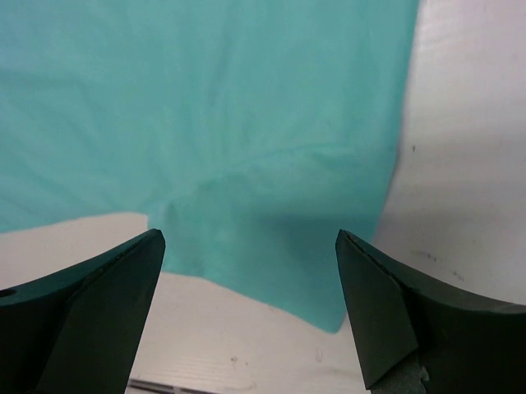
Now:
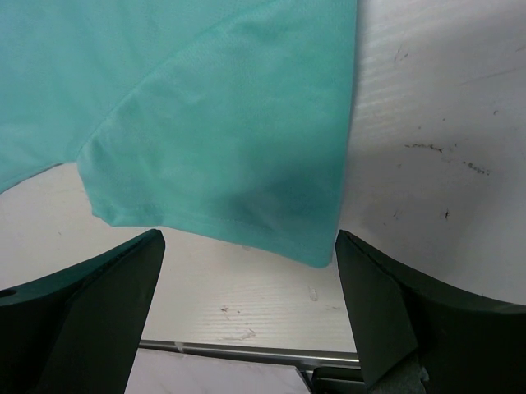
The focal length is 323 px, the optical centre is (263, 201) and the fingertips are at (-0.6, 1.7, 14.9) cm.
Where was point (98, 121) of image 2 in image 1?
[178, 189]
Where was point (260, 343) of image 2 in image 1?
out of view
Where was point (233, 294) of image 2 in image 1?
[246, 347]
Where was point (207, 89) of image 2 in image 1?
[275, 187]
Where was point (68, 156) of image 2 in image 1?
[141, 209]
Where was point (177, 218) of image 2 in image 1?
[217, 274]
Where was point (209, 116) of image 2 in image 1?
[271, 204]
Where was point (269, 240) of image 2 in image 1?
[293, 304]
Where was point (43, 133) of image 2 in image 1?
[125, 187]
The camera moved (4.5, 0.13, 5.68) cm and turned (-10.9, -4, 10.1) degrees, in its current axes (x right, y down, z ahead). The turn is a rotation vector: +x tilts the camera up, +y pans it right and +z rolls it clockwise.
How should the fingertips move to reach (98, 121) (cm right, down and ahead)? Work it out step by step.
In image 1: (178, 189)
Lens distortion: small
Corrected for the turn = (178, 189) rotated by (10.9, 4, -10.1) degrees = (194, 141)
Parallax in x = 194 - 98 = 96 px
Pixels from centre = 194 - 263 = -69 px
Depth = (focal length * move right - pixels from centre * move ahead) / parallax = (323 * 4.5 - (-69) * 5.68) / 96 = (1453.5 - (-391.92)) / 96 = 1845.42 / 96 = 19.2 cm
Right of the camera: about -9.9 cm
Down from the camera: about -4.9 cm
Offset = (right, down, depth) - fingertips = (-9.9, -4.9, 19.2) - (-0.6, 1.7, 14.9) = (-9.3, -6.6, 4.3) cm
Is that point where the fingertips would close? no
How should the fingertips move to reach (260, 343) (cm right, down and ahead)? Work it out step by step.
In image 1: out of view, so can't triangulate
Depth: about 25.5 cm
Right of the camera = (x - centre x) * depth / focal length = (260 - 263) * 25.5 / 323 = -0.2 cm
Down from the camera = (y - centre y) * depth / focal length = (343 - 201) * 25.5 / 323 = 11.2 cm
Offset = (right, down, depth) - fingertips = (-0.2, 11.2, 25.5) - (-0.6, 1.7, 14.9) = (0.4, 9.5, 10.6) cm
Is that point where the fingertips would close? no
